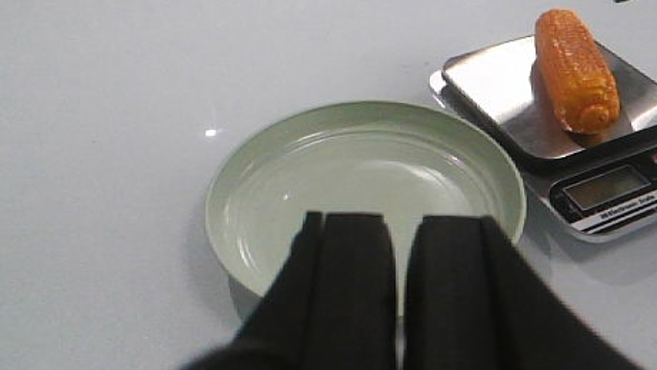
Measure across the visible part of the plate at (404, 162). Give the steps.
True size ≈ 19.5 cm
Edges: (209, 193), (525, 206)
Apparent size = √((525 − 209)² + (206 − 193)²) = 316 px
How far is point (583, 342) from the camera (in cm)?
8.0
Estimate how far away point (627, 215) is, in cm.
42.8
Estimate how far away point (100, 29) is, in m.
0.671
